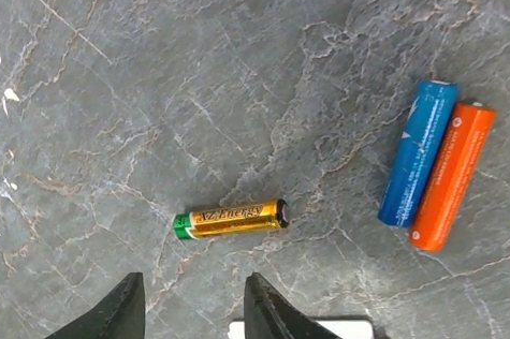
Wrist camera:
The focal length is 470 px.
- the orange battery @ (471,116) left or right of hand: right
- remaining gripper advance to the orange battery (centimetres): 1.8
